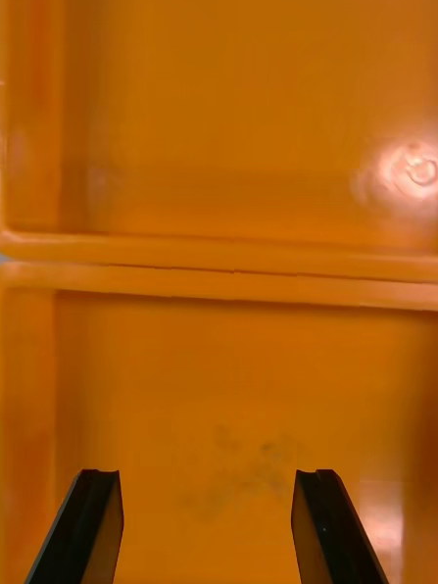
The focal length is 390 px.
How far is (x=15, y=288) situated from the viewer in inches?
8.29

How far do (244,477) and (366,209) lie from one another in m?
0.215

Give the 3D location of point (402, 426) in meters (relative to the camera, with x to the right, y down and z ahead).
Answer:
(0.136, 0.100, 0.288)

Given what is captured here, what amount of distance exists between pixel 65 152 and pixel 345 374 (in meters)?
0.255

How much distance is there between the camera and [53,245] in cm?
20.8

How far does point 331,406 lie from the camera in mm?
285

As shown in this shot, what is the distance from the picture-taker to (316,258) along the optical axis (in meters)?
0.211

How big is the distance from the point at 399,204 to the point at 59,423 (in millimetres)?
293

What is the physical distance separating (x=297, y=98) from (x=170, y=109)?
0.087 meters

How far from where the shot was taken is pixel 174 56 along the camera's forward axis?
26.1cm

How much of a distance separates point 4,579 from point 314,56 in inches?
15.28

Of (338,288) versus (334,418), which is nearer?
(338,288)

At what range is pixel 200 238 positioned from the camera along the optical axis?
0.891 feet

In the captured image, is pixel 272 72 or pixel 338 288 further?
pixel 272 72

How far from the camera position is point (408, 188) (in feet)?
0.895

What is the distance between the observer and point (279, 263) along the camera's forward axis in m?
0.211

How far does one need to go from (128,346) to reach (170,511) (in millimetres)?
131

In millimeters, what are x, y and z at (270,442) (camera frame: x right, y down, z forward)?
(38, 112, 287)

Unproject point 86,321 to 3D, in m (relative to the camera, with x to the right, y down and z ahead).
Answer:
(-0.096, 0.022, 0.277)

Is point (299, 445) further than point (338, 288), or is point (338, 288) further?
point (299, 445)

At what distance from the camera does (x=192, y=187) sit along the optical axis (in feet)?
0.885
